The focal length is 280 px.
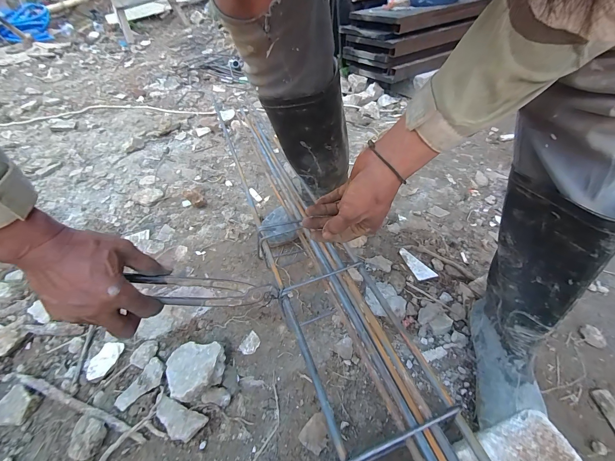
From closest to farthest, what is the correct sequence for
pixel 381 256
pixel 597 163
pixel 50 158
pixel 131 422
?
pixel 597 163
pixel 131 422
pixel 381 256
pixel 50 158

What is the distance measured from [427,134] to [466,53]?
0.228 ft

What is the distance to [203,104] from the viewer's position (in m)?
1.263

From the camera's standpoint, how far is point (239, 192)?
846mm

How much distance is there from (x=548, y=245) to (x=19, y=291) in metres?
1.012

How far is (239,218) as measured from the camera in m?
0.765

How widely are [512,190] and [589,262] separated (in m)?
0.120

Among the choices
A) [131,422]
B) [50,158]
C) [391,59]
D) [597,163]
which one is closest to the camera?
[597,163]

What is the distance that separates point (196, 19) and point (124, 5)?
1.638 ft

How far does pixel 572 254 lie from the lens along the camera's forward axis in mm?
313

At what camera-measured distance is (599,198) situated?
0.968ft

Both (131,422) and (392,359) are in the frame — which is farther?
(131,422)

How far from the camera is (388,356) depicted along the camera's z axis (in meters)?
0.338

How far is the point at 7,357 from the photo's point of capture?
55.9cm

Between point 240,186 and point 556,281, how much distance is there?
75.7cm

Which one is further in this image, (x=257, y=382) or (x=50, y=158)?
(x=50, y=158)

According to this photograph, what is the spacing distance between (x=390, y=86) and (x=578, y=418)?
4.681 ft

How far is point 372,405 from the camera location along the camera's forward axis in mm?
484

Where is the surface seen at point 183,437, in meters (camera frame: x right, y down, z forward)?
(-0.200, 0.334, 0.450)

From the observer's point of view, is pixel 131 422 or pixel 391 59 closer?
pixel 131 422

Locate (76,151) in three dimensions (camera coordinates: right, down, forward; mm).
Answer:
(-859, -293, 1041)

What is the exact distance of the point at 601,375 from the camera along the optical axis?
482 mm

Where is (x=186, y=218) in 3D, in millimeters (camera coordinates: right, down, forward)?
(-335, -33, 774)
